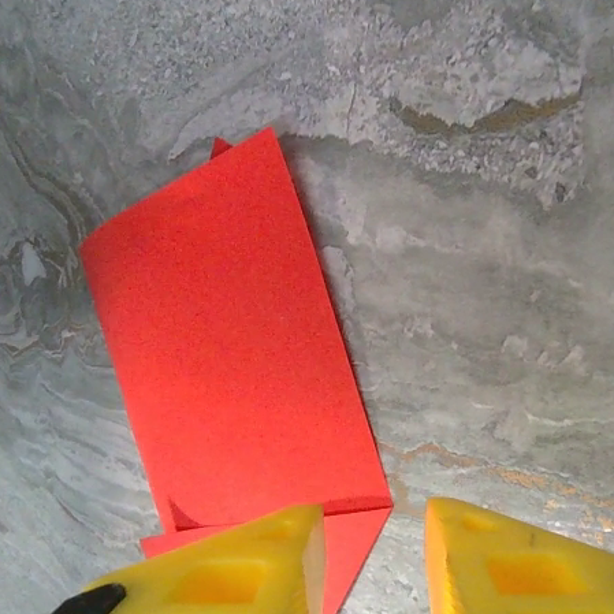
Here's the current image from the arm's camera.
Input: The red paper located at (x=245, y=406), left of the hand or right of it?
Output: For the red paper located at (x=245, y=406), it's left.
Input: In the direction the gripper is pointing, how far off is the red paper located at (x=245, y=406)?
Output: Around 62 millimeters forward.
